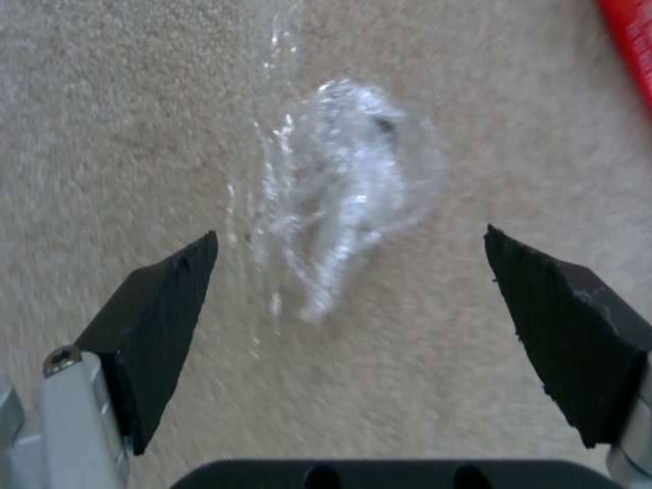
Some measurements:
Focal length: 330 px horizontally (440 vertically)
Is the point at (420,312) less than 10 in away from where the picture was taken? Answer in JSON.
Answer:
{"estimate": true}
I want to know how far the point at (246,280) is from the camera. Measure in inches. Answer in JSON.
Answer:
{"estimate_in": 7.5}
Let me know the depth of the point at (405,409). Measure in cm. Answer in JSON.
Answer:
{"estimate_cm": 21.3}
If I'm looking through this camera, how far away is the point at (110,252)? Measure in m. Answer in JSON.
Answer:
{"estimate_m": 0.177}
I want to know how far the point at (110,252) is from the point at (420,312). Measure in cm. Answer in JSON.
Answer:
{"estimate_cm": 18.7}
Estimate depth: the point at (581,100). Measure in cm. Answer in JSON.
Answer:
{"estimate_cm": 26.5}
